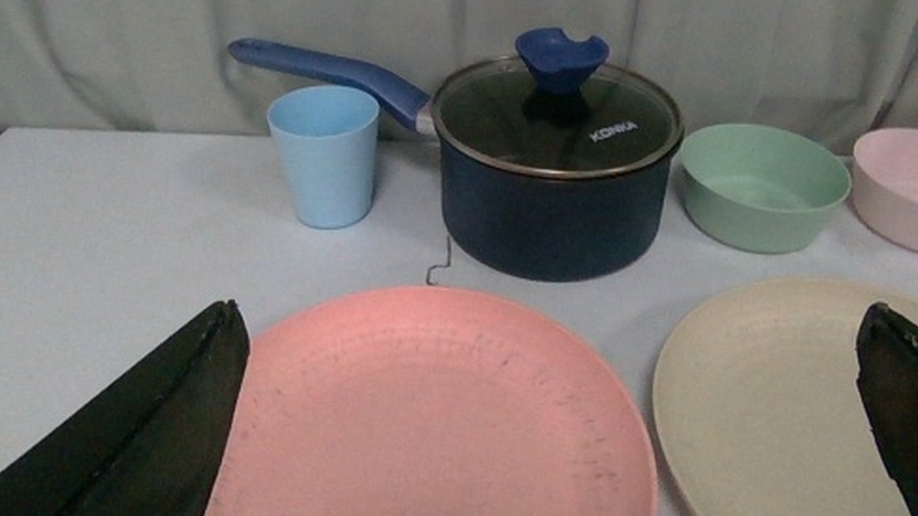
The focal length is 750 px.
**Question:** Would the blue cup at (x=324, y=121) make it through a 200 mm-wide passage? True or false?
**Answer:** True.

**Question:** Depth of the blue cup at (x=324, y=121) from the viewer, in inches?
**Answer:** 21.7 in.

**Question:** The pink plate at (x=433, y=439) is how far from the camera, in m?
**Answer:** 0.388 m.

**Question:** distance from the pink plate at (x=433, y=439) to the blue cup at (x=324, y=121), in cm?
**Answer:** 25.2 cm.

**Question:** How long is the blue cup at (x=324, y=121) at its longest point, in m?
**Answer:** 0.101 m.

